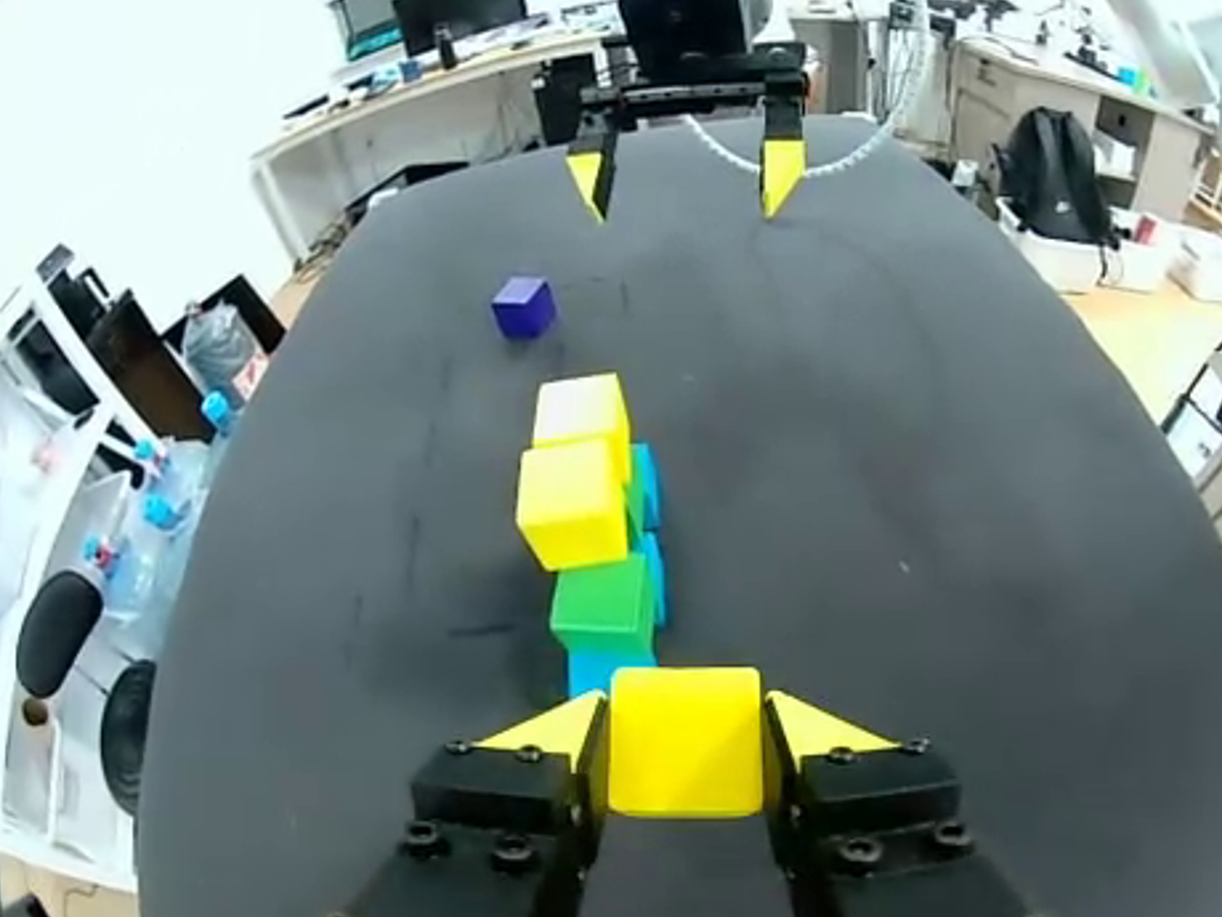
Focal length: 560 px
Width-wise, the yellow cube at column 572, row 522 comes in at 3.5 cm.
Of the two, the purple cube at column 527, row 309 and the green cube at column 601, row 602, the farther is the purple cube.
